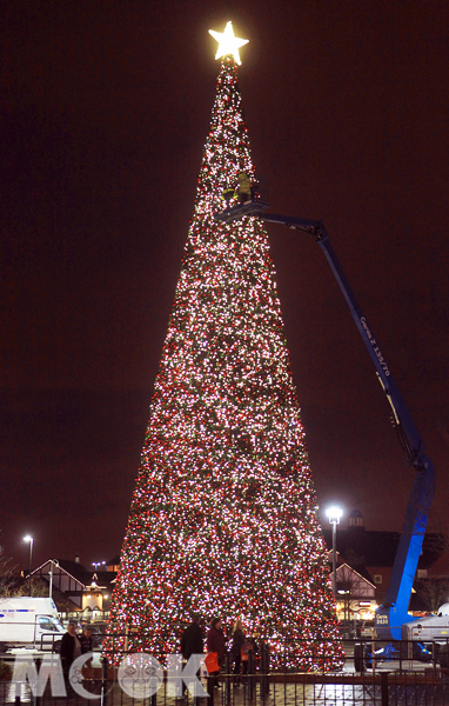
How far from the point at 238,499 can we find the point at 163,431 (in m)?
2.36

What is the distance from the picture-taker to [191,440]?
20188mm

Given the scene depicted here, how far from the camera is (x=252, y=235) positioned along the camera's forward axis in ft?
70.9

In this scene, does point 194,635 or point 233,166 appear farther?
point 233,166

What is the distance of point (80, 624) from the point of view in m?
39.1

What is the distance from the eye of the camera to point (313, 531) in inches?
792

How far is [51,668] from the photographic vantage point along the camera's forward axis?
19.1m

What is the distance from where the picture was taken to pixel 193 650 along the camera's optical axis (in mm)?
17266

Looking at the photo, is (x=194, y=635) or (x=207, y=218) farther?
(x=207, y=218)

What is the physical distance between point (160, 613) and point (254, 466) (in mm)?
3794

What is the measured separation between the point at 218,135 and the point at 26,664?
15171 millimetres

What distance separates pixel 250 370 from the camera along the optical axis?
2059 cm

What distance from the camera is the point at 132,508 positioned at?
2047 cm

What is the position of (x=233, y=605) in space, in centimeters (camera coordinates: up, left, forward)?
(-544, -19, 1912)

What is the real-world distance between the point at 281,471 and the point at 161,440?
284cm

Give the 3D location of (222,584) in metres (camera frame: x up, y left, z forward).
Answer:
(-5.01, 0.04, 19.22)

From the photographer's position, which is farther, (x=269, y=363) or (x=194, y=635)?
(x=269, y=363)

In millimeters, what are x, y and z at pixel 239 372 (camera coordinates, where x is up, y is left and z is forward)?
(-451, -342, 20609)

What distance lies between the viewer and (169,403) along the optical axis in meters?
20.6

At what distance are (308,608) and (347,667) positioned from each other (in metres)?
5.53

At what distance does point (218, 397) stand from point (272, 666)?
236 inches
